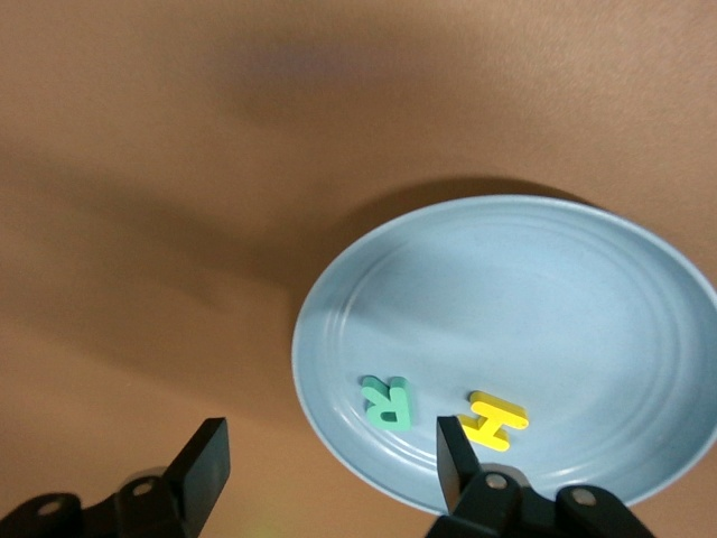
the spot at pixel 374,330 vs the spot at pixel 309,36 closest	The spot at pixel 309,36
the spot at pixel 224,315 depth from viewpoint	246 millimeters
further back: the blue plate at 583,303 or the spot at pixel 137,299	The spot at pixel 137,299
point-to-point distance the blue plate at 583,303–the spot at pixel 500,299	36 millimeters
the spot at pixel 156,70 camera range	189 millimeters
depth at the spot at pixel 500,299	202 millimeters
